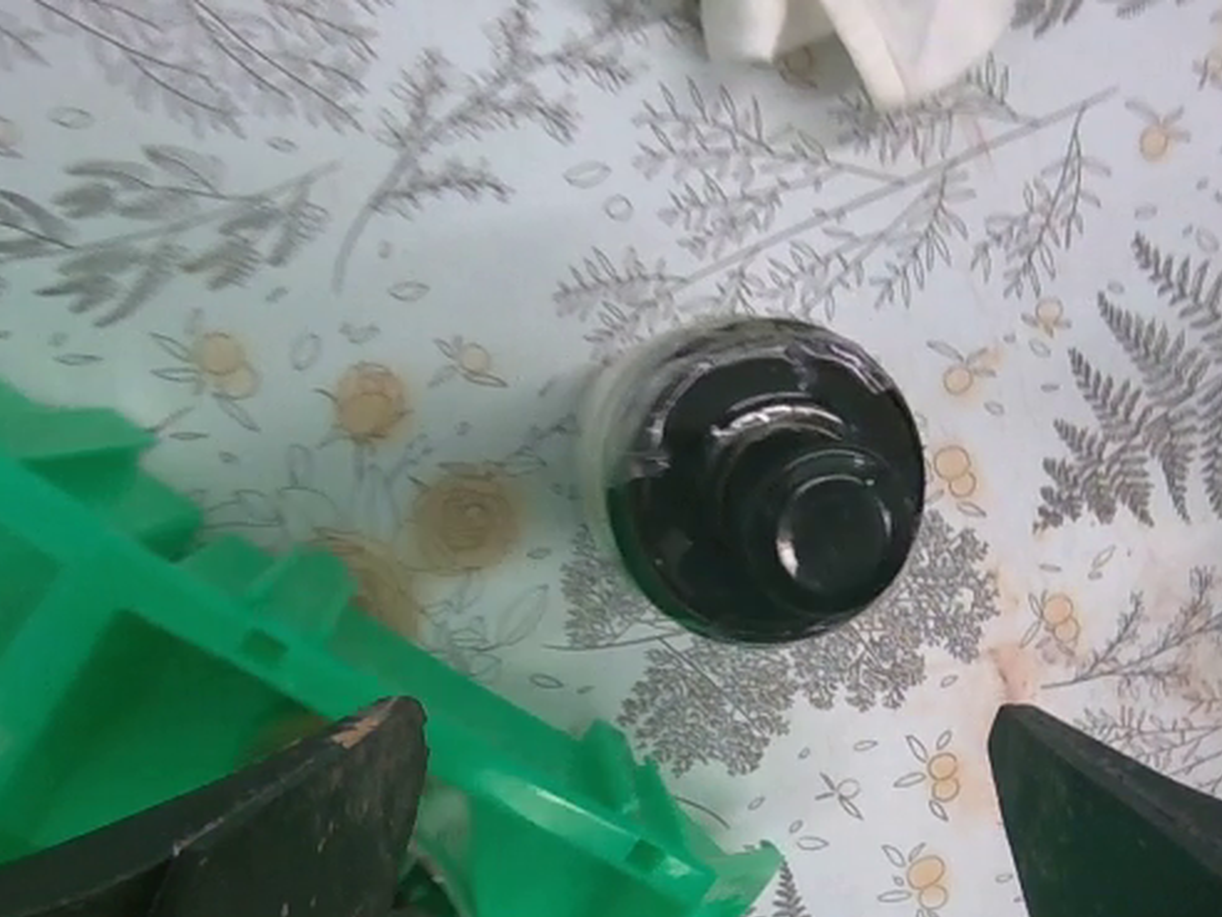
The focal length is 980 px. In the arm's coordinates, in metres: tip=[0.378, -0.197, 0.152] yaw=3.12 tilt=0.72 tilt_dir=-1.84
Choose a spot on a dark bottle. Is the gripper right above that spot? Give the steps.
Dark bottle: at (748, 446)
Going straight down, the gripper lands at: (613, 584)
Offset right in the image ≈ 0.006 m
Offset up in the image ≈ 0.042 m
Image right, in the arm's axes = (cos(yaw), sin(yaw)) = (cos(3.12), sin(3.12)) = (-1.000, 0.022)
Image up, in the arm's axes = (-sin(yaw), cos(yaw)) = (-0.022, -1.000)
Move = offset right × image right + offset up × image up = 0.006 × (-1.000, 0.022) + 0.042 × (-0.022, -1.000) = (-0.007, -0.042) m
Goal = tip + move = (0.378, -0.197) + (-0.007, -0.042) = (0.371, -0.239) m
Length of the move = √((-0.007)² + (-0.042)²) = 0.043 m
Lined up (within 0.02 m)? 0.043 ≥ 0.02, so no
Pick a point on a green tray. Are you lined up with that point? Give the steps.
Green tray: at (170, 627)
Going straight down, the gripper lands at: (613, 584)
Offset right in the image ≈ -0.091 m
Offset up in the image ≈ 0.008 m, ignoring height (the point only appears below the landing spot because of the viewpoint)
Image right, in the arm's axes = (cos(yaw), sin(yaw)) = (cos(3.12), sin(3.12)) = (-1.000, 0.022)
Image up, in the arm's axes = (-sin(yaw), cos(yaw)) = (-0.022, -1.000)
Move = offset right × image right + offset up × image up = -0.091 × (-1.000, 0.022) + 0.008 × (-0.022, -1.000) = (0.091, -0.010) m
Goal = tip + move = (0.378, -0.197) + (0.091, -0.010) = (0.469, -0.207) m
Length of the move = √(0.091² + (-0.010)²) = 0.092 m
Lined up (within 0.02 m)? 0.092 ≥ 0.02, so no
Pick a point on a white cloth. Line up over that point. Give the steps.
White cloth: at (910, 48)
Going straight down, the gripper lands at: (613, 584)
Offset right in the image ≈ 0.065 m
Offset up in the image ≈ 0.132 m
Image right, in the arm's axes = (cos(yaw), sin(yaw)) = (cos(3.12), sin(3.12)) = (-1.000, 0.022)
Image up, in the arm's axes = (-sin(yaw), cos(yaw)) = (-0.022, -1.000)
Move = offset right × image right + offset up × image up = 0.065 × (-1.000, 0.022) + 0.132 × (-0.022, -1.000) = (-0.068, -0.131) m
Goal = tip + move = (0.378, -0.197) + (-0.068, -0.131) = (0.310, -0.328) m
Length of the move = √((-0.068)² + (-0.131)²) = 0.148 m
Lined up to begin with (within 0.02 m)? 0.148 ≥ 0.02, so no
